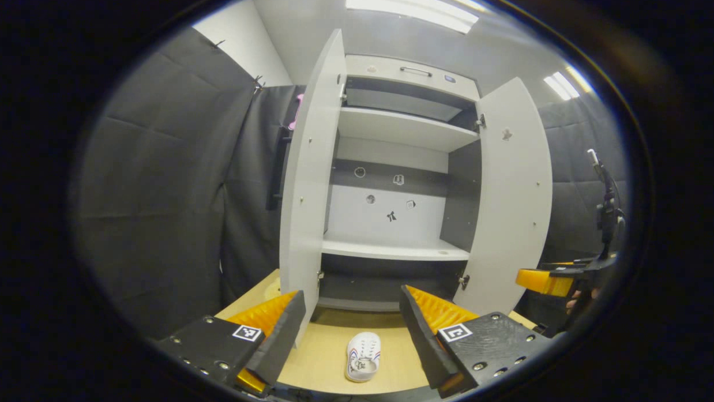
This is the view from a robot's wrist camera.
Query: how far the point at 350,114 from the point at 327,68
I need it in inches. Return JSON.
Result: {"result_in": 12}
Query: how far the point at 420,184 from the point at 447,141
I need it in inches. Return JSON.
Result: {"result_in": 9}
Query: how far the point at 348,185 from the point at 489,294
I need it in inches. Return JSON.
Result: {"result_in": 26}
Query: Give the depth of the point at 350,114 relative to the camera. I need it in inches. Return JSON.
Result: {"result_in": 22}
Query: From where this photo was taken, how far away is the point at 490,177 in inches? Return JSON.
Result: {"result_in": 18}
Query: How much distance separates the camera from the point at 420,184 in inches? Return JSON.
Result: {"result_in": 29}
Query: What's the z-distance of the point at 348,185 from the camera in inches? Return JSON.
Result: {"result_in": 29}
Query: Depth check: which is nearer the camera, the point at 327,68 or the point at 447,141? Return JSON.
Result: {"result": "point at 327,68"}
